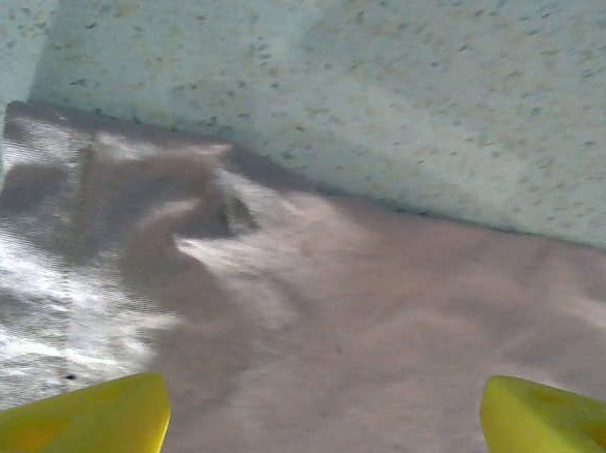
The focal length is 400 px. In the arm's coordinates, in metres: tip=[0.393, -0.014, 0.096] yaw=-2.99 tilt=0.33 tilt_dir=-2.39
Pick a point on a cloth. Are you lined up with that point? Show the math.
Cloth: pixel (325, 333)
Where the gripper would land: (271, 274)
Offset right in the image ≈ 0.024 m
Offset up in the image ≈ -0.032 m
Image right, in the arm's axes = (cos(yaw), sin(yaw)) = (cos(-2.99), sin(-2.99)) = (-0.989, -0.151)
Image up, in the arm's axes = (-sin(yaw), cos(yaw)) = (0.151, -0.989)
Move = offset right × image right + offset up × image up = 0.024 × (-0.989, -0.151) + (-0.032) × (0.151, -0.989) = (-0.029, 0.028) m
Target = tip + move = (0.393, -0.014) + (-0.029, 0.028) = (0.364, 0.014) m
Length of the move = √((-0.029)² + 0.028²) = 0.040 m
Lined up (within 0.02 m)? 0.040 ≥ 0.02, so no
